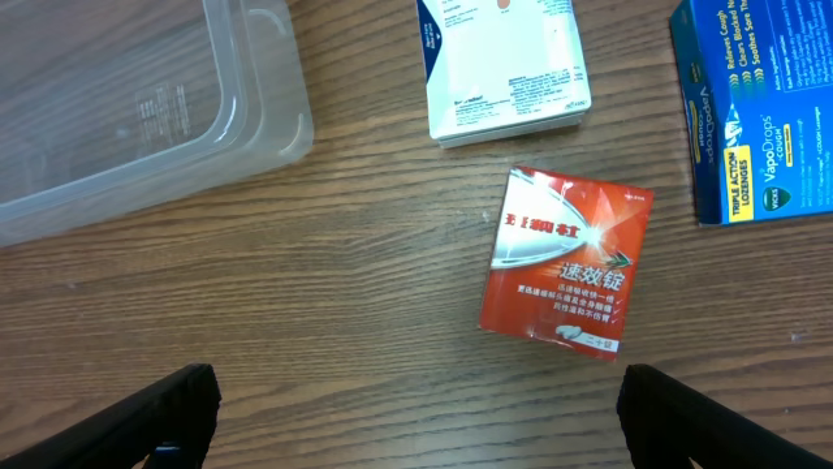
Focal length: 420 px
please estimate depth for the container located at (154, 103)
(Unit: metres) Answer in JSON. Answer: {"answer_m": 0.304}
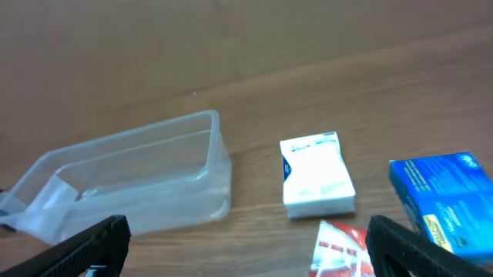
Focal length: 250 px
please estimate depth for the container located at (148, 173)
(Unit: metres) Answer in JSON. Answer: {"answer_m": 0.453}
